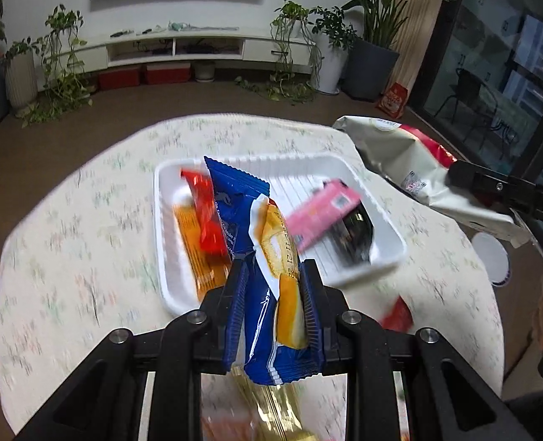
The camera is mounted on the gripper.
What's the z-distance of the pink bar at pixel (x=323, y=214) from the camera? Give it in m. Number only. 0.300
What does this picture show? A black gripper holds a blue and yellow packet above a patterned table where more colorful packets lie in and around a white container, with potted plants in the background.
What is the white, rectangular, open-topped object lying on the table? A tray or shallow bin
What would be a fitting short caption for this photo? Robot gripper holding a snack packet
